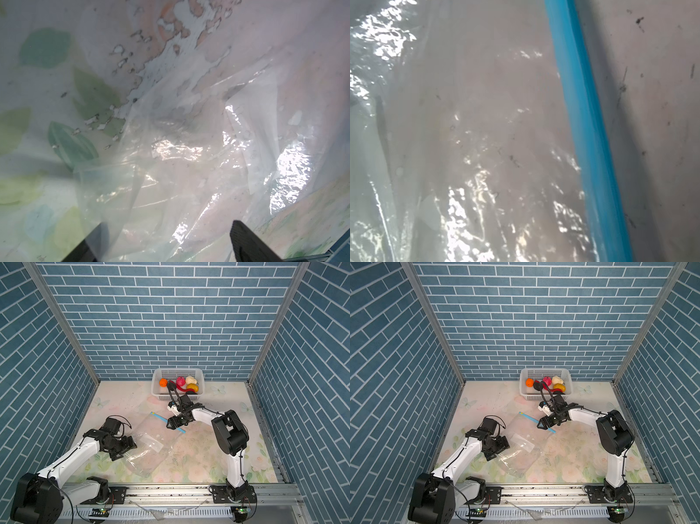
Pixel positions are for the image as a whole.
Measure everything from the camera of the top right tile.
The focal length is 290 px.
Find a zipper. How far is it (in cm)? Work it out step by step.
Location: (582, 115)
Opposite edges: (571, 127), (603, 120)
Size in the image = √((603 - 571)² + (127 - 120)²) = 33 px
Actual size ≈ 1.5 cm
Distance from the camera = focal length · actual size / size in the image = 290 · 1.5 / 33 = 13.2 cm
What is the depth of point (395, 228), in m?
0.174
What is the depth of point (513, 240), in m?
0.141
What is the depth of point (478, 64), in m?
0.152
